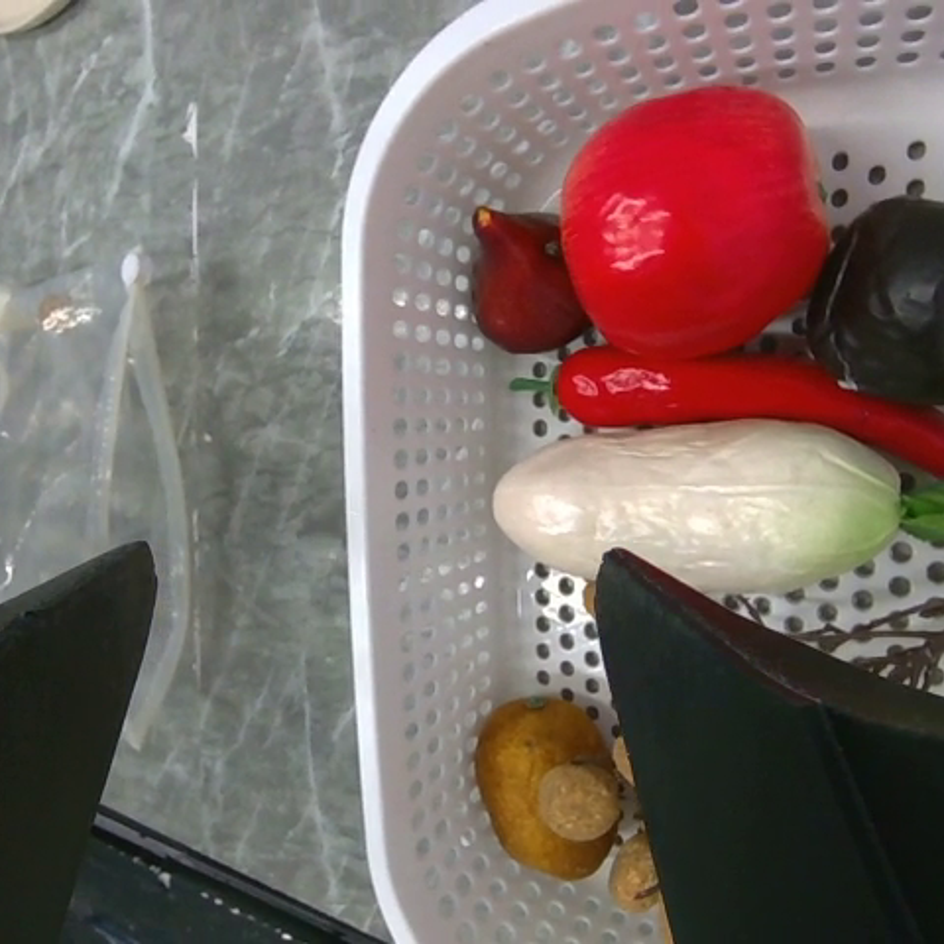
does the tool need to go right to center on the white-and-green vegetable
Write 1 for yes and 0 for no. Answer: 1
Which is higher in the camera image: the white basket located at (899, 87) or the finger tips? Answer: the white basket located at (899, 87)
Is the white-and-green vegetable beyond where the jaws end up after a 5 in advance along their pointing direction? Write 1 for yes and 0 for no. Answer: 0
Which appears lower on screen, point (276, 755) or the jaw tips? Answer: point (276, 755)
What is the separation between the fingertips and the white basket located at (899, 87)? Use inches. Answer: 9.3 in
